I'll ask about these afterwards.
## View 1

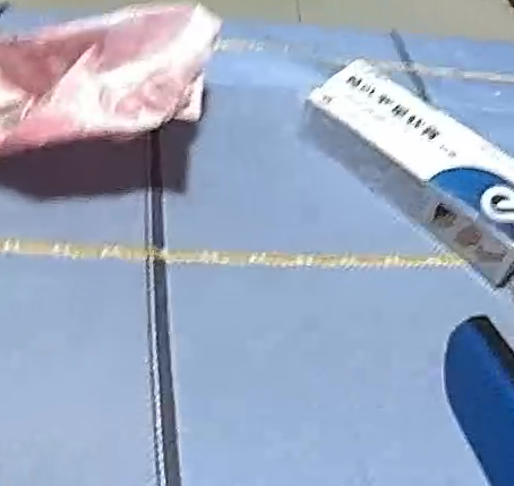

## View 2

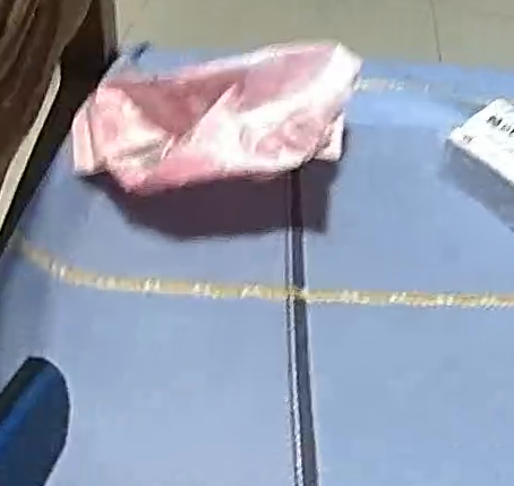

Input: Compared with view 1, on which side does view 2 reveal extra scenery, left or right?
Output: left
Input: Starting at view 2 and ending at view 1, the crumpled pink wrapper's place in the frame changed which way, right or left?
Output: left
